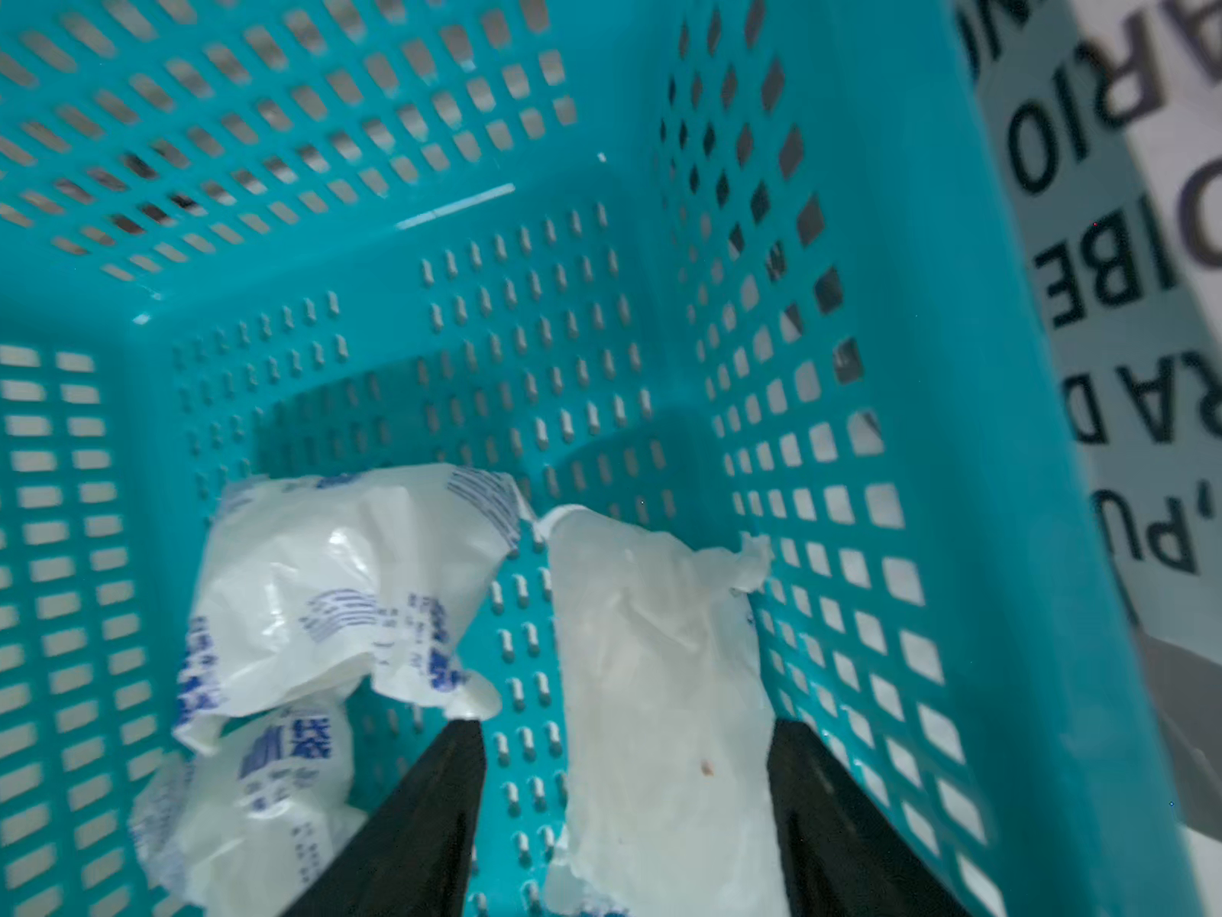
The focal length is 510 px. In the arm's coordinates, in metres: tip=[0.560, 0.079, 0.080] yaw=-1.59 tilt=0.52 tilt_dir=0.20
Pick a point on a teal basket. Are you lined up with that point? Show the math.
Teal basket: pixel (620, 253)
Spot straight below the gripper: (633, 694)
Offset right in the image ≈ -0.008 m
Offset up in the image ≈ 0.113 m
Image right, in the arm's axes = (cos(yaw), sin(yaw)) = (cos(-1.59), sin(-1.59)) = (-0.019, -1.000)
Image up, in the arm's axes = (-sin(yaw), cos(yaw)) = (1.000, -0.019)
Move = offset right * image right + offset up * image up = -0.008 * (-0.019, -1.000) + 0.113 * (1.000, -0.019) = (0.113, 0.006) m
Target = tip + move = (0.560, 0.079) + (0.113, 0.006) = (0.673, 0.085) m
Length of the move = sqrt(0.113^2 + 0.006^2) = 0.113 m
Lined up (within 0.02 m)? 0.113 >= 0.02, so no
